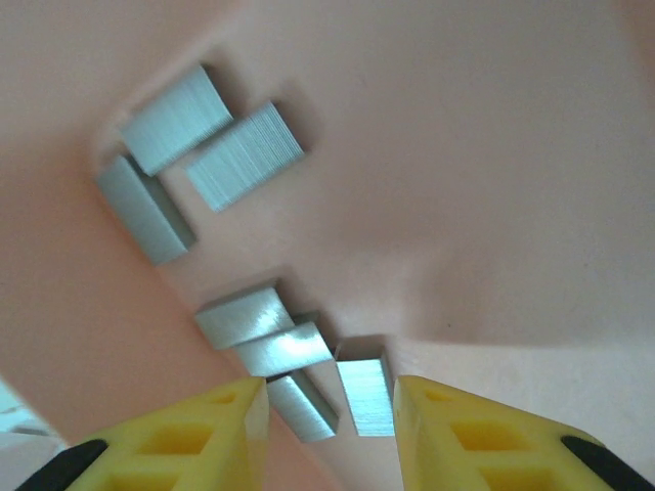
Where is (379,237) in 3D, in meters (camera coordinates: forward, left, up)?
(0.099, -0.014, 0.002)

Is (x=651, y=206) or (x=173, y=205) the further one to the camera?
(x=173, y=205)

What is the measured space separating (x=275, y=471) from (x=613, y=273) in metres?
0.105

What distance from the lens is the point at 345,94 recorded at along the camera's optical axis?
0.285ft

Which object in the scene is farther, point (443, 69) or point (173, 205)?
point (173, 205)

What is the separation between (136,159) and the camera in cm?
9.8

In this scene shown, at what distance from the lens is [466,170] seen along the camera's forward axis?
88 millimetres

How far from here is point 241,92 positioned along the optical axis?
0.091m

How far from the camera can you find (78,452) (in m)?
0.061

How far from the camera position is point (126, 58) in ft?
0.305

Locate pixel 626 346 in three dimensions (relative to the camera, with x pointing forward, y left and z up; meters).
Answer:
(0.097, -0.074, -0.024)

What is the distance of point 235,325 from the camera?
11.3 cm

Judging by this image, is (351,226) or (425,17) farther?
(351,226)

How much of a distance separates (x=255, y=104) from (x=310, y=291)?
0.049 metres

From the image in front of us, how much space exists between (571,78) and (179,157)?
88 millimetres

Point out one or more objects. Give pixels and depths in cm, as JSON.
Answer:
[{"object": "salmon tray", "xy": [491, 153], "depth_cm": 8.6}]

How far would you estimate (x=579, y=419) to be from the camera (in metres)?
0.109

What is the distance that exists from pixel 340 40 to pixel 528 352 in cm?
8.8
